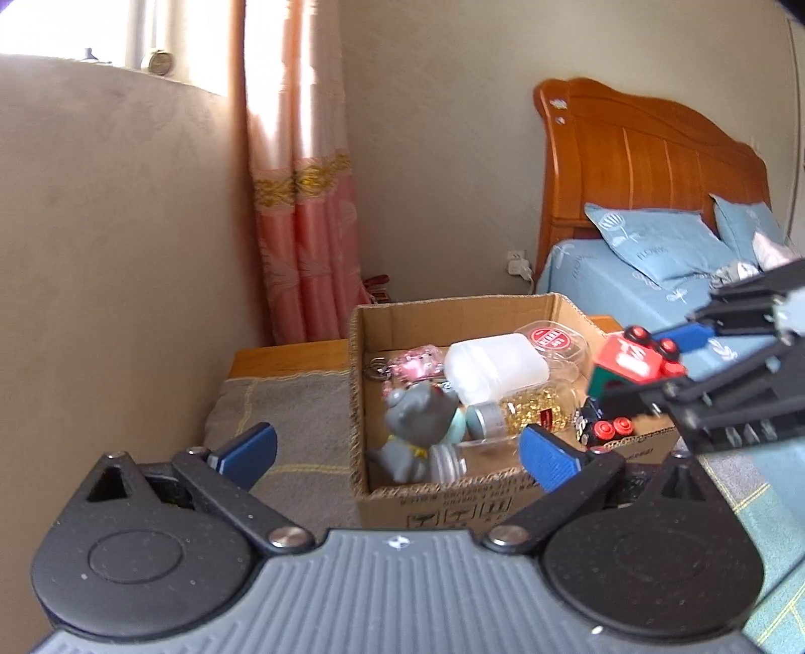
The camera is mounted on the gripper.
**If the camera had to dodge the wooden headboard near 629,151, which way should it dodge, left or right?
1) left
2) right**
1)

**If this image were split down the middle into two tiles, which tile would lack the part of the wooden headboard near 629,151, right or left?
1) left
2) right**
1)

